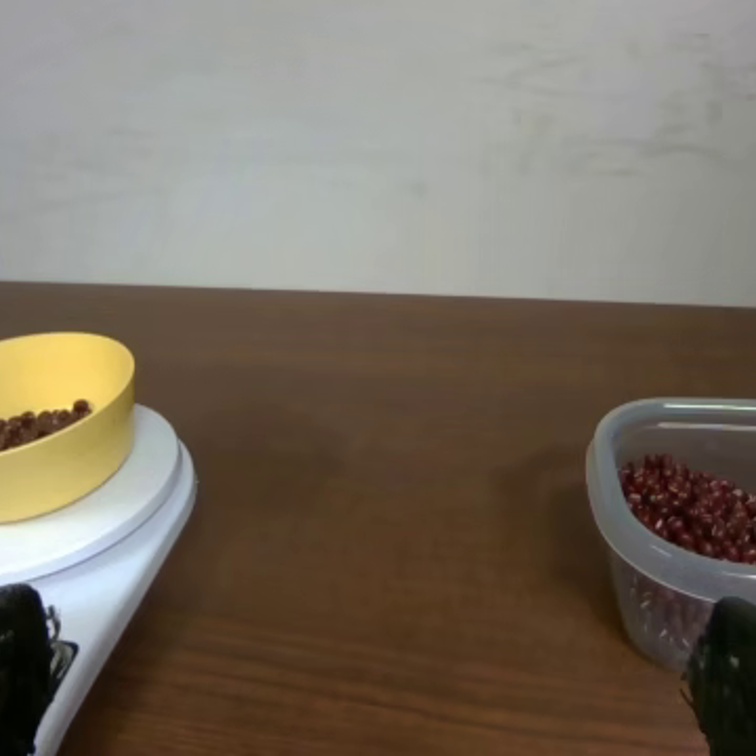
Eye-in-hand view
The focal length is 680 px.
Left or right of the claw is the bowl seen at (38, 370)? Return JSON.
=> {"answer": "left"}
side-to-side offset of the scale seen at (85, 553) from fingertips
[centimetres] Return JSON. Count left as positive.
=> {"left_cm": 13.4}
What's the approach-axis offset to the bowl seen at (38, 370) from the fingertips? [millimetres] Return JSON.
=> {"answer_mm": 274}
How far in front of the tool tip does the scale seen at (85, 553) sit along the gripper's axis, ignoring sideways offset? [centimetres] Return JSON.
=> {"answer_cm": 17.1}
